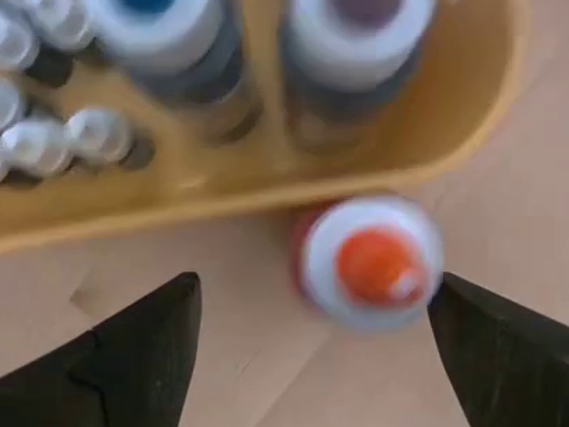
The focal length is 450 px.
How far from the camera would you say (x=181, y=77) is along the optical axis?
3.95 inches

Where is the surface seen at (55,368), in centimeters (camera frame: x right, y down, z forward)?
(-3.1, 2.1, 5.9)

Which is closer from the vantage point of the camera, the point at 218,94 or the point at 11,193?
the point at 218,94

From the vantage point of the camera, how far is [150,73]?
9.7 centimetres

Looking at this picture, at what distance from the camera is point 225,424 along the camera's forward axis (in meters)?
0.18

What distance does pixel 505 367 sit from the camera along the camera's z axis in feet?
0.24

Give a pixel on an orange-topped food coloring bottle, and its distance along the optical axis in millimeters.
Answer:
(369, 268), 81 millimeters

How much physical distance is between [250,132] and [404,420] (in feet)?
0.42

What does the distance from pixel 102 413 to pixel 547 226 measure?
0.18 m

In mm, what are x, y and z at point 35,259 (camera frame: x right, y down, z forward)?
(-102, 19, 181)

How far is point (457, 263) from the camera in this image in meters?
0.18

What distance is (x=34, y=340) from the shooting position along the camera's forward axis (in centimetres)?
18.0

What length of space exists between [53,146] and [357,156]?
0.11 meters

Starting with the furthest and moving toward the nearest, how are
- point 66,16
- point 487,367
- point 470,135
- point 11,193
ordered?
point 11,193, point 66,16, point 470,135, point 487,367

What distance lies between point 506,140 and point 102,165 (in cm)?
15.8

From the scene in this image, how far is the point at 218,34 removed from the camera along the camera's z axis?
0.320ft

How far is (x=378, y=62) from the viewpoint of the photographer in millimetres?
92

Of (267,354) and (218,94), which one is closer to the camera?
(218,94)
